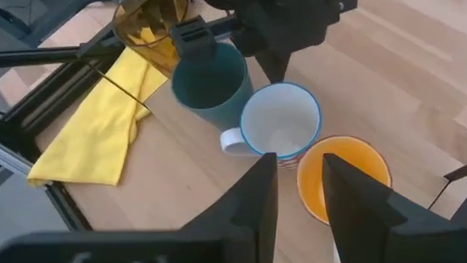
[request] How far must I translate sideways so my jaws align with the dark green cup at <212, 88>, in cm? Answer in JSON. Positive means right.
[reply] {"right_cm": -9.5}
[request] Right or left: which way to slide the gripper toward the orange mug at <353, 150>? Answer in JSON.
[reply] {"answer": "right"}
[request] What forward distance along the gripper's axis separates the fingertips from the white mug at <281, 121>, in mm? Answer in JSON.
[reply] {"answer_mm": 197}
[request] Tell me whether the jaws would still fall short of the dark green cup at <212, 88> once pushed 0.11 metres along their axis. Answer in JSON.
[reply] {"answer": true}
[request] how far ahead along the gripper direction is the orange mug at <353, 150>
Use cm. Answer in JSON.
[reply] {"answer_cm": 16.3}
